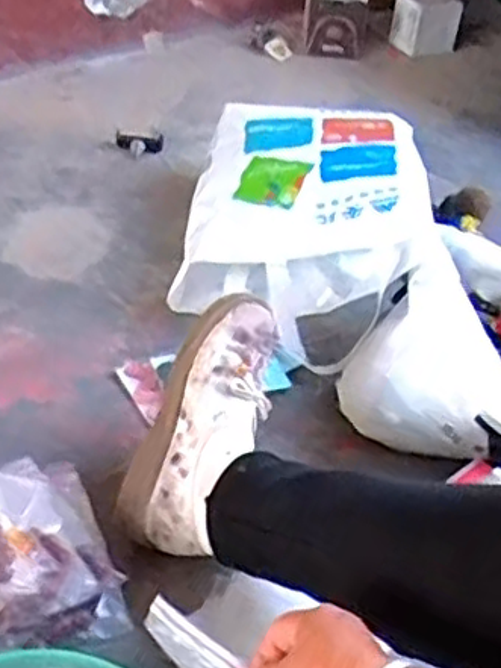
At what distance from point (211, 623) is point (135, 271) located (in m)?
0.482

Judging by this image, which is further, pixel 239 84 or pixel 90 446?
pixel 239 84

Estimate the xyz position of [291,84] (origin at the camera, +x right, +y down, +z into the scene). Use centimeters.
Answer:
(7.9, -48.1, 166.8)

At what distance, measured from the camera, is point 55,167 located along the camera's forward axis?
1.290 m

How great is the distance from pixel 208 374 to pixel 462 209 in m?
0.659

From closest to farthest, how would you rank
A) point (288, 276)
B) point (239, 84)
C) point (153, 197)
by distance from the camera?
point (288, 276)
point (153, 197)
point (239, 84)

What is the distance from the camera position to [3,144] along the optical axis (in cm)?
133.2

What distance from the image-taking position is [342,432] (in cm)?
89.4

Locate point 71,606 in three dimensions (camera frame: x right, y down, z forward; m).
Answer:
(-0.138, 0.211, 0.677)

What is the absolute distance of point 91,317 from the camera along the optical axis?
1.014 meters

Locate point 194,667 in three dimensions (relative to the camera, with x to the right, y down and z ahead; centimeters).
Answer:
(-3.6, 21.7, 56.5)

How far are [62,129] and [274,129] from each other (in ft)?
1.391

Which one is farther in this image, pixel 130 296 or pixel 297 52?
pixel 297 52

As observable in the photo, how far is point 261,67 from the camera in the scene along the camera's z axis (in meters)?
1.669

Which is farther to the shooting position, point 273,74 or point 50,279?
point 273,74

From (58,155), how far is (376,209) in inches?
22.39

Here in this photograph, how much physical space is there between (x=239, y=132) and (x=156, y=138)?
22.6 centimetres

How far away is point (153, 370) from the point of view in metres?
0.923

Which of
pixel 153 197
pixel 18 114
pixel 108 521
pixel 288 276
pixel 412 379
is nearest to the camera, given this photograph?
pixel 108 521

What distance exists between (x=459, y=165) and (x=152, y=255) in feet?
1.710

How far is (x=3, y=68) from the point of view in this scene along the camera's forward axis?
4.946 ft

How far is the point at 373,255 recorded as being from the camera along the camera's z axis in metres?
0.979

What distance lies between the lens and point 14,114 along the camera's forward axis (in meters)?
1.410
